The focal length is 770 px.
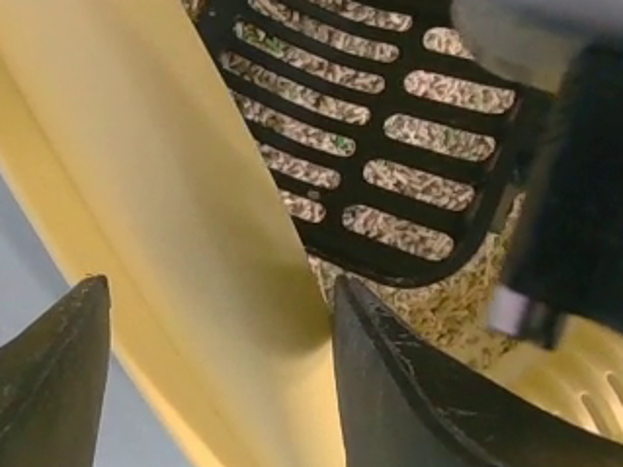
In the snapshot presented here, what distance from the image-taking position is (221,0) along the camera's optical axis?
242 mm

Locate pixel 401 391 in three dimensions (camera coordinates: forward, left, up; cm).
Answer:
(9.0, -1.0, -1.8)

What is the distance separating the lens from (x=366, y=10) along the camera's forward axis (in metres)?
0.245

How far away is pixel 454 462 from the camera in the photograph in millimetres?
71

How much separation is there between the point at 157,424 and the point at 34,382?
0.649 feet

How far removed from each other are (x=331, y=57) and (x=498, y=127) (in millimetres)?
62

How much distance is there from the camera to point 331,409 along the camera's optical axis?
0.179 metres

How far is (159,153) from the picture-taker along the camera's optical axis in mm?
137

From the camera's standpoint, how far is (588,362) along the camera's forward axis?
276 mm

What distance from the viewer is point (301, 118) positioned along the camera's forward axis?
23.3 cm

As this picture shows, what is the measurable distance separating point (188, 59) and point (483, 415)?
0.079 m

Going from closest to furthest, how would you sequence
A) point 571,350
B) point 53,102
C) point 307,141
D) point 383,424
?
point 383,424
point 53,102
point 307,141
point 571,350

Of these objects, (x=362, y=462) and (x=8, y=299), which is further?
(x=8, y=299)

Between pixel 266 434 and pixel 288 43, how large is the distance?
4.98 inches

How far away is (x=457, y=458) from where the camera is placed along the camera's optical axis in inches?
2.75

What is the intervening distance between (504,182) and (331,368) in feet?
0.217

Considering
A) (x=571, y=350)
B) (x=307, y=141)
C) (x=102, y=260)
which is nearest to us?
(x=102, y=260)

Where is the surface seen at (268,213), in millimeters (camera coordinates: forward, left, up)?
(148, 9, 4)

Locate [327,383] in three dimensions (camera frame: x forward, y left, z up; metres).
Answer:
(0.174, -0.003, -0.033)

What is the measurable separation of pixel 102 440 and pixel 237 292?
0.488ft

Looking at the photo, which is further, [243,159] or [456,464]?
[243,159]

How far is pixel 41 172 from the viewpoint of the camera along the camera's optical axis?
18.1cm

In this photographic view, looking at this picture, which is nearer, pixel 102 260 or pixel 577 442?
pixel 577 442
